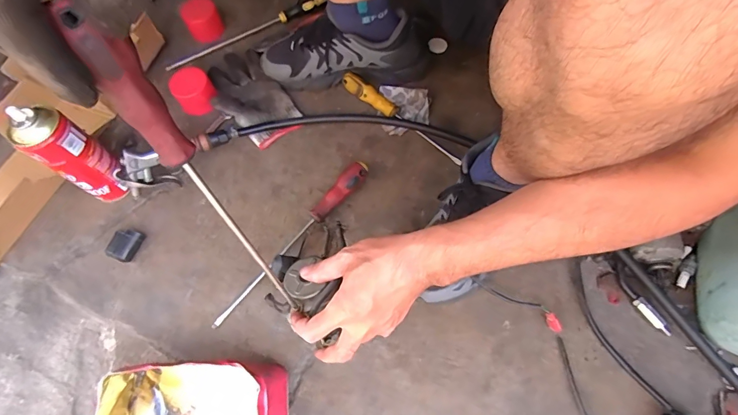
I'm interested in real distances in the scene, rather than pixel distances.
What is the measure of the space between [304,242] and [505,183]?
0.944ft

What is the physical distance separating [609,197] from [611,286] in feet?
0.988

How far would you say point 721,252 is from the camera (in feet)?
1.535

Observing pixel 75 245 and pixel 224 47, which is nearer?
pixel 75 245

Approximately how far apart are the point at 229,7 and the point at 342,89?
332mm

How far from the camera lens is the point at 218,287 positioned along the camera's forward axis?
1.781 ft

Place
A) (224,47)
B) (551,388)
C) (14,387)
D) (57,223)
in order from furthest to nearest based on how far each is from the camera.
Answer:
(224,47), (57,223), (14,387), (551,388)

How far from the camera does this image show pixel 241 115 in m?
0.628

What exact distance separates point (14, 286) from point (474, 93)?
79.5 cm

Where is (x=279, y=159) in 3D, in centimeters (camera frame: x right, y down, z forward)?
(-14.7, -7.9, 62.7)

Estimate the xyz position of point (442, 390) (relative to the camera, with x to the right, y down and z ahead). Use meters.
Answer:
(0.092, 0.229, 0.477)

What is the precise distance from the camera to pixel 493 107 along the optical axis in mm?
644

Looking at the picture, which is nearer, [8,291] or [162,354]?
[162,354]

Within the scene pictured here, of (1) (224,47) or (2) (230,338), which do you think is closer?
(2) (230,338)

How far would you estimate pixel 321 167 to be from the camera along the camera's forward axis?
61.9 centimetres

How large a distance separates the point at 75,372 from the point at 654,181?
2.306 ft

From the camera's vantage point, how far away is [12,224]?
1.834 feet

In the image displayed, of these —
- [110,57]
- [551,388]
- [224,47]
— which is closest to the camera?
[110,57]

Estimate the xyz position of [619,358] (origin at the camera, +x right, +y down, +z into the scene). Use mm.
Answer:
(320, 193, 488)

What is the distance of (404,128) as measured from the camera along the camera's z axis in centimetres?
63.2

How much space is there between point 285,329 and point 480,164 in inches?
12.96

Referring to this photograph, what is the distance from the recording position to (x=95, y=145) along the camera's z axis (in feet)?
1.741

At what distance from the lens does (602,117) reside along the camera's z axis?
178mm
